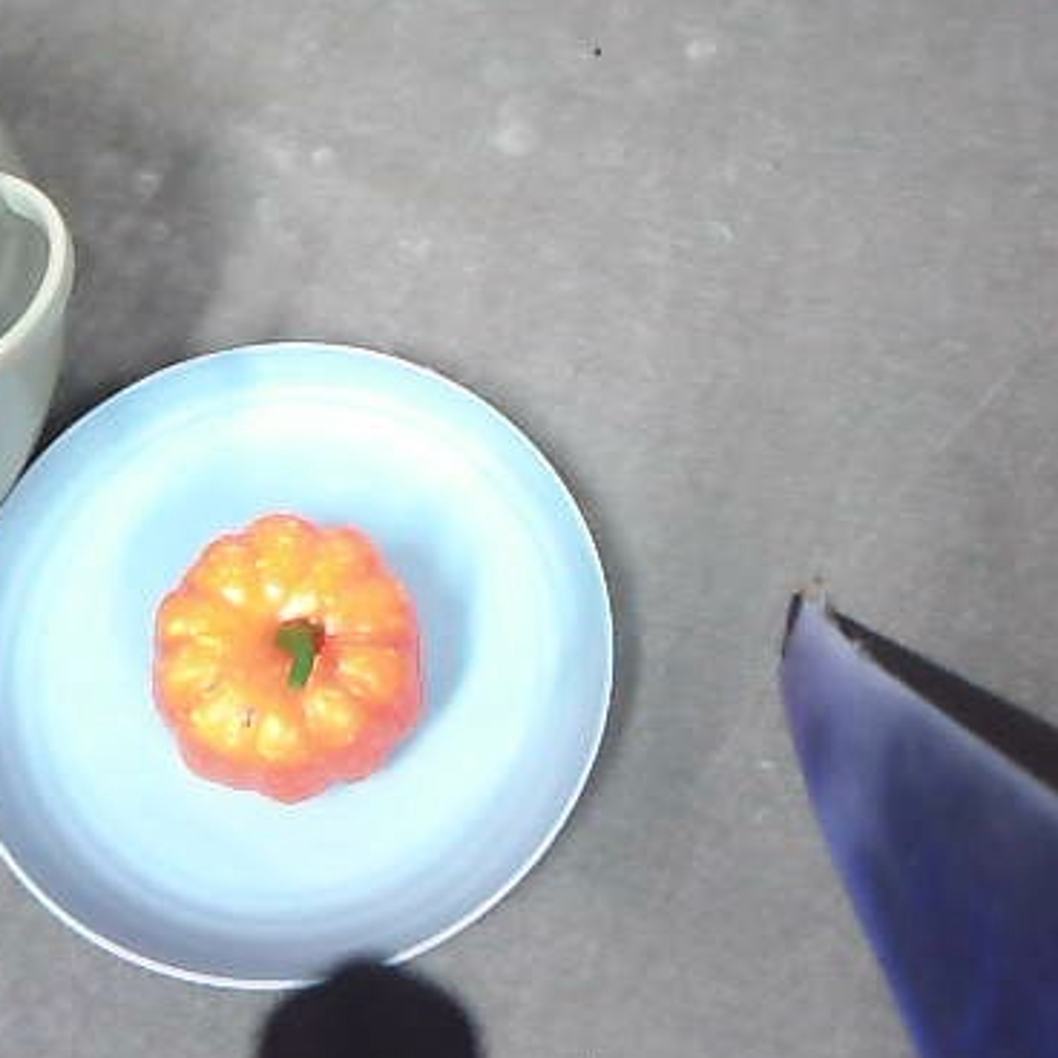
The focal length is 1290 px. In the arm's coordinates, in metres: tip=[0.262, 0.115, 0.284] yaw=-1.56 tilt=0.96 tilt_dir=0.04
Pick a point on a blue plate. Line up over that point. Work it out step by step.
Blue plate: pixel (194, 878)
Spot straight below the gripper: (371, 1016)
Error right in the picture ~ -0.051 m
Error up in the picture ~ 0.036 m
Picture right, in the arm's axes = (cos(yaw), sin(yaw)) = (cos(-1.56), sin(-1.56)) = (0.011, -1.000)
Picture up, in the arm's axes = (-sin(yaw), cos(yaw)) = (1.000, 0.011)
Move = error right * picture right + error up * picture up = -0.051 * (0.011, -1.000) + 0.036 * (1.000, 0.011) = (0.035, 0.051) m
Target = tip + move = (0.262, 0.115) + (0.035, 0.051) = (0.297, 0.166) m
Length of the move = sqrt(0.035**2 + 0.051**2) = 0.062 m
Lined up to begin with (within 0.02 m)? 0.062 >= 0.02, so no
